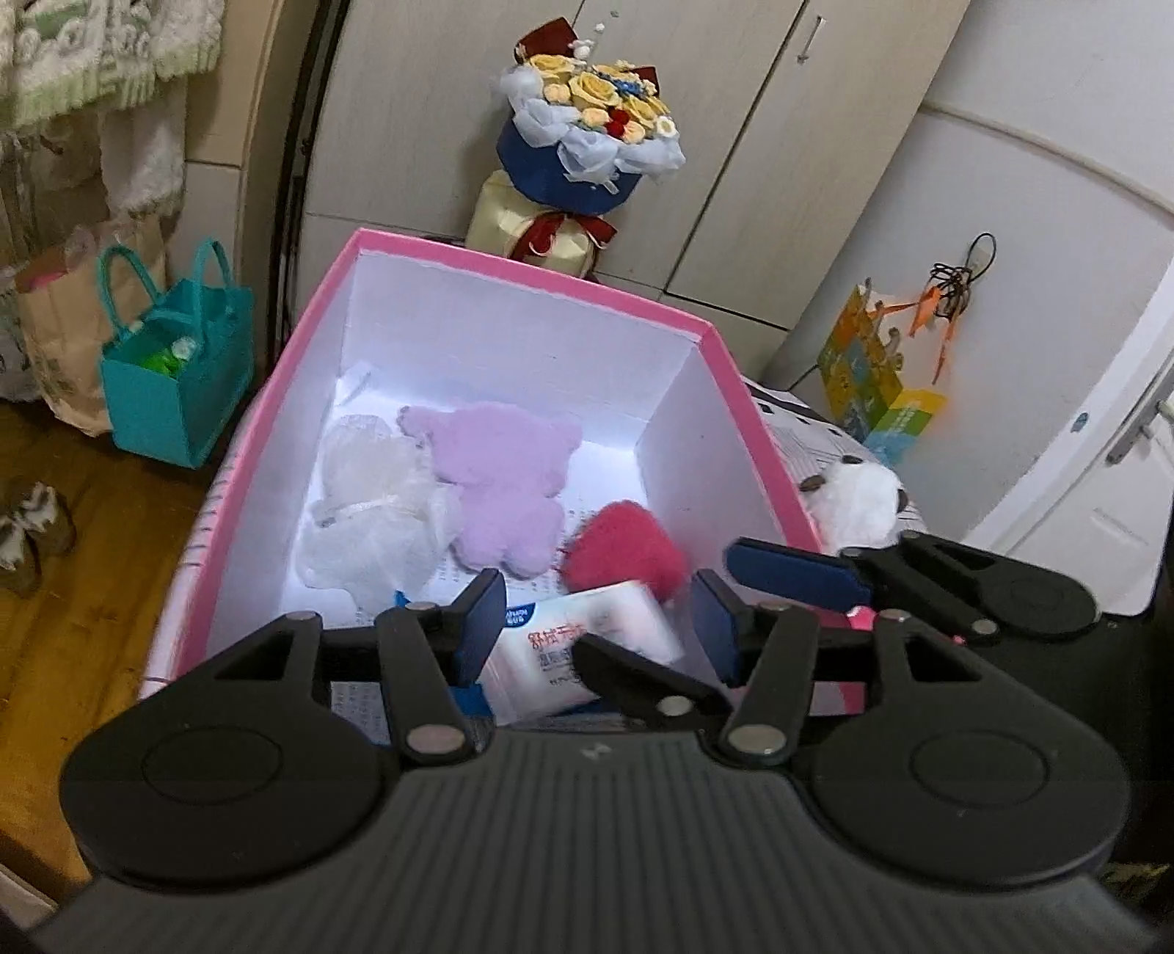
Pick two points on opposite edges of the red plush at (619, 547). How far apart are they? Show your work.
Actual size: about 5.8 cm
Edges: (571, 542), (683, 555)
Apparent size = sqrt((683 - 571)^2 + (555 - 542)^2) = 113 px
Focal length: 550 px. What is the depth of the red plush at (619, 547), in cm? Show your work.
Depth = focal length * actual size / apparent size = 550 * 5.8 / 113 = 28.2 cm
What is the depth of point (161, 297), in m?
0.720
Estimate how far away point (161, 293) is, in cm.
75.6
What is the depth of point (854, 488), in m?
0.346
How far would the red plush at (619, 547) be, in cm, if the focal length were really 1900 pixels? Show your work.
Depth = focal length * actual size / apparent size = 1900 * 5.8 / 113 = 97.5 cm
